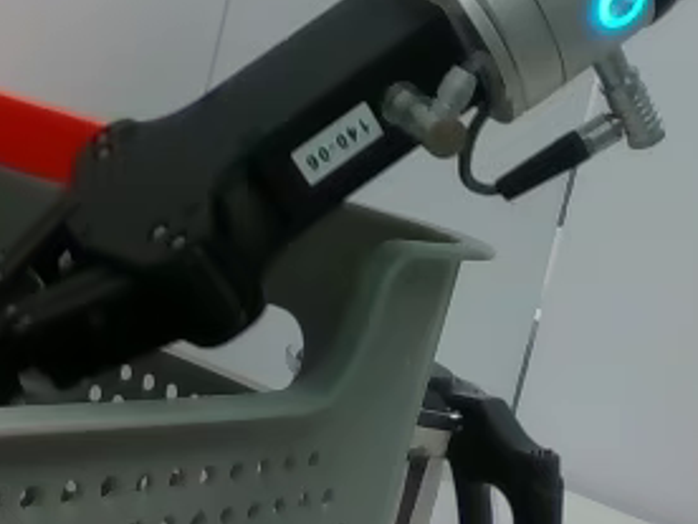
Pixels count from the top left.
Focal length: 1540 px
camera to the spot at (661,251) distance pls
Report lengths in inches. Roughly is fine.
38 inches
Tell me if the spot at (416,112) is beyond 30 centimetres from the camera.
yes
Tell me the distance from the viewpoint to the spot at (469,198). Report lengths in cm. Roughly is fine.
91 centimetres
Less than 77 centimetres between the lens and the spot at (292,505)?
yes
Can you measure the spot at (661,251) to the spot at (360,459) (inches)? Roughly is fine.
24 inches
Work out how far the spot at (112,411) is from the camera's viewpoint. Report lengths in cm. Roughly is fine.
29 centimetres
